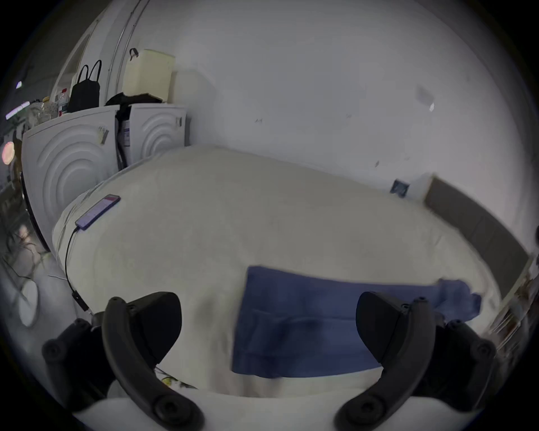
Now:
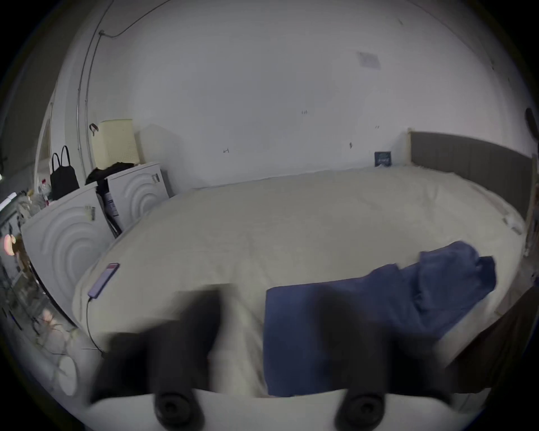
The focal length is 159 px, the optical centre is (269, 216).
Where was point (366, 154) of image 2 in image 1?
[387, 178]
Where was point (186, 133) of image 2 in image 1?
[226, 89]
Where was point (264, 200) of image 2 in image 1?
[289, 182]
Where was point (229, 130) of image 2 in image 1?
[270, 103]
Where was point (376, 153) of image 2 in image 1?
[396, 181]
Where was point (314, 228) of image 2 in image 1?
[337, 228]
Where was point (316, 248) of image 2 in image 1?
[339, 247]
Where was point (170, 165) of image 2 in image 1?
[197, 115]
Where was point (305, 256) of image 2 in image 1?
[328, 251]
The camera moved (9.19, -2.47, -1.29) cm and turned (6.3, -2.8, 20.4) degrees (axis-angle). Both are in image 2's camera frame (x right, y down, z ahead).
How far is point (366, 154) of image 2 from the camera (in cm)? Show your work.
Match in image 1: (387, 178)
Lens distortion: too large to triangulate
Estimated depth ≈ 109.7 cm
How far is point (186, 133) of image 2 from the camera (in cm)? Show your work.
Match in image 1: (226, 89)
Lens distortion: too large to triangulate
Estimated depth ≈ 111.9 cm
